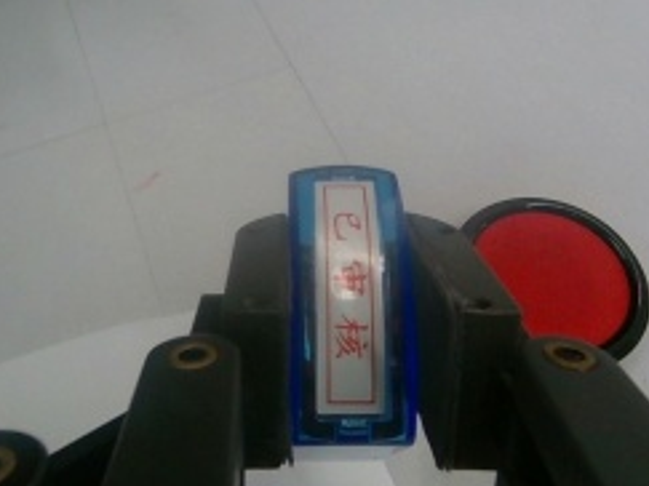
1. By what amount is the surface at (530, 217) deeper than the blue rectangular plastic stamp near (351, 313)? In cm, please. No need to be exact. Digits only.
13
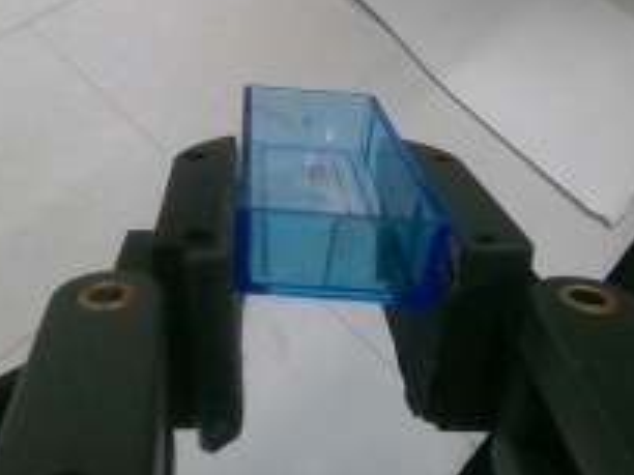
2. By what amount is the surface at (250, 439) deeper than the surface at (172, 259)? In cm, please. No need to be exact. Digits only.
9
